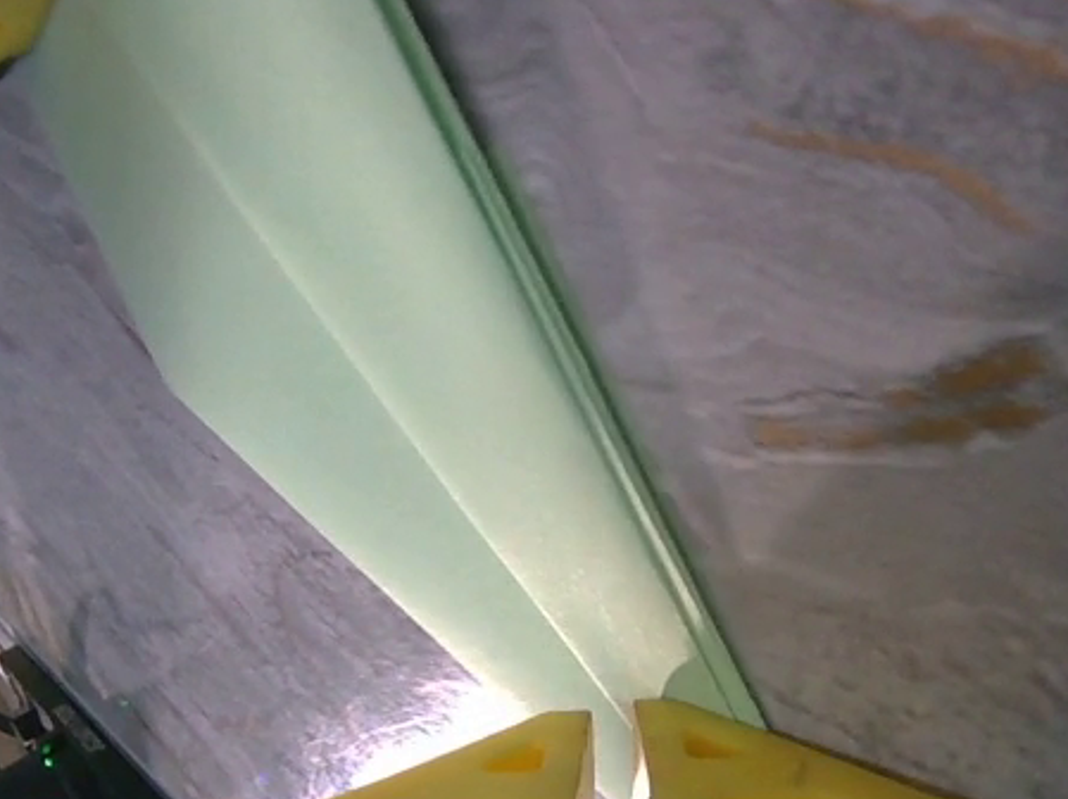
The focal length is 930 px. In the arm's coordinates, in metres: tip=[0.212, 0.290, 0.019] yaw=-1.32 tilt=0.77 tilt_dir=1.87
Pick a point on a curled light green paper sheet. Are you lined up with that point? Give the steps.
Curled light green paper sheet: at (329, 277)
Where the gripper would land if lowered vertically: (640, 728)
Error right in the image ≈ -0.044 m
Error up in the image ≈ 0.040 m
Image right, in the arm's axes = (cos(yaw), sin(yaw)) = (cos(-1.32), sin(-1.32)) = (0.248, -0.969)
Image up, in the arm's axes = (-sin(yaw), cos(yaw)) = (0.969, 0.248)
Move = error right · image right + error up · image up = -0.044 · (0.248, -0.969) + 0.040 · (0.969, 0.248) = (0.028, 0.053) m
Target = tip + move = (0.212, 0.290) + (0.028, 0.053) = (0.240, 0.343) m
Distance to move = √(0.028² + 0.053²) = 0.060 m
Lined up (within 0.02 m)? 0.060 ≥ 0.02, so no
